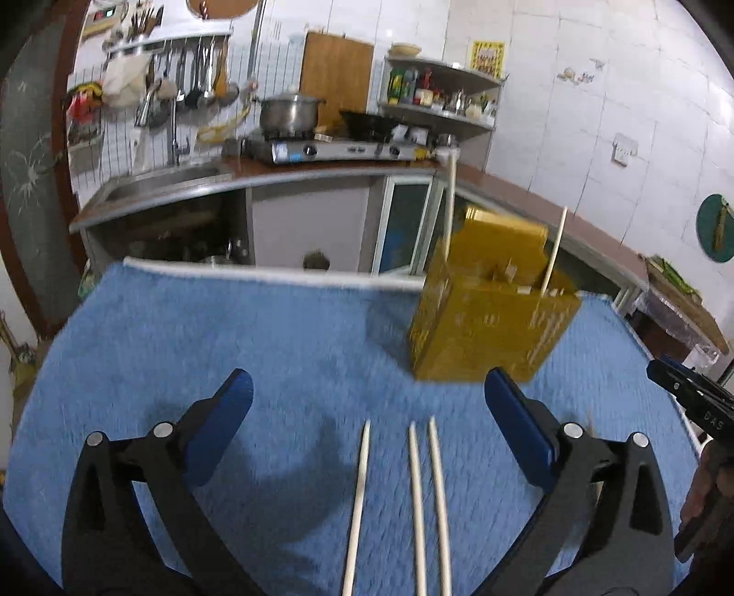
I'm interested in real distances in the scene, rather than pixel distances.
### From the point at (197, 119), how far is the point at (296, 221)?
About 711 mm, straight-line.

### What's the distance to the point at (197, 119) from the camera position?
Somewhere near 935 mm.

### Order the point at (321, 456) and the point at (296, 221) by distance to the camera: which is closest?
The point at (321, 456).

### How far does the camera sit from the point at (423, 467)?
That's 207 mm.

